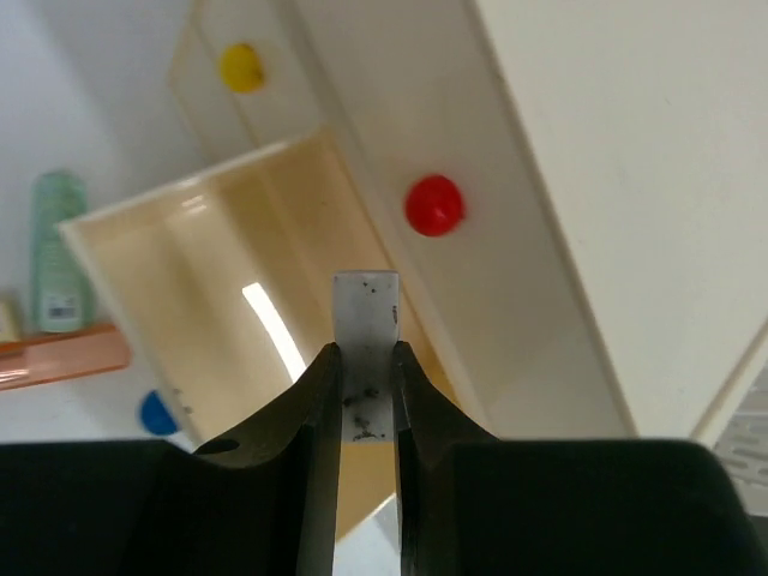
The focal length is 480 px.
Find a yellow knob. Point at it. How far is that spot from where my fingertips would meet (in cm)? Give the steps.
Where the fingertips would meet: at (369, 352), depth ≈ 14.9 cm
Yellow knob: at (243, 66), depth ≈ 19.2 cm
Forward = object depth - fingertip depth = 19.2 - 14.9 = 4.3 cm
Right of the fingertips ≈ -5.3 cm
Down from the fingertips ≈ -11.1 cm
Distance = √(forward² + right² + down²) = √(4.3² + (-5.3)² + (-11.1)²) = 13.0 cm
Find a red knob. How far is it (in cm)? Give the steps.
Pixel: (435, 204)
Edges: (420, 178), (447, 233)
Size in pixels = √((447 - 420)² + (233 - 178)²) = 61 px
Real size ≈ 1.9 cm
Distance from the camera = focal length · real size / size in pixels = 480 · 1.9 / 61 = 15.0 cm
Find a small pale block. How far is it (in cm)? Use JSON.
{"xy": [366, 318], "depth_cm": 14.2}
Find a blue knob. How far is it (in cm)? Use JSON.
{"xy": [156, 414], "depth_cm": 18.0}
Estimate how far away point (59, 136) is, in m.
0.259
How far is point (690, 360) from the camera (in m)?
0.155
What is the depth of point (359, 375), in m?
0.140
